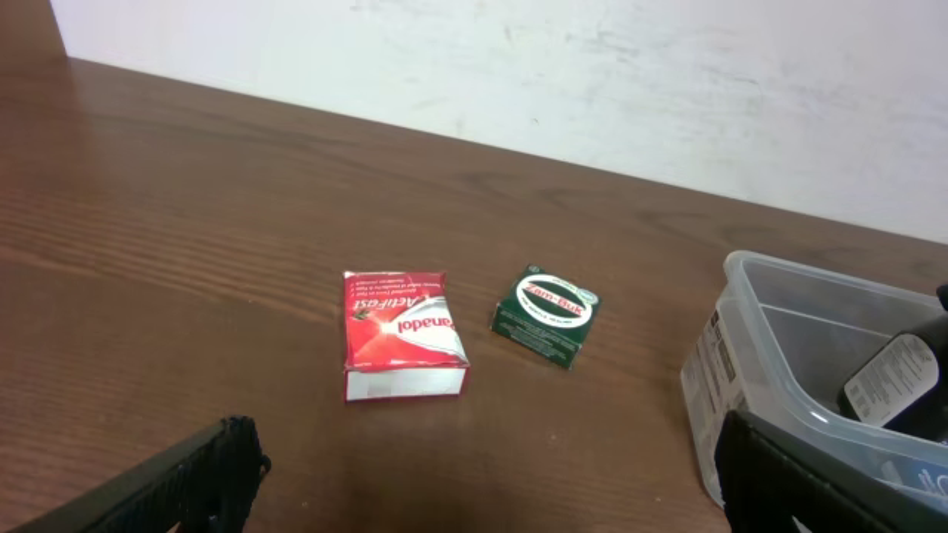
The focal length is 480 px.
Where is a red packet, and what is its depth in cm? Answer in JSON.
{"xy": [406, 360], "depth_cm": 26.7}
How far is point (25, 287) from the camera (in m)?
0.299
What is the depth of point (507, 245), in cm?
43.7
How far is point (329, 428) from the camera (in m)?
0.262
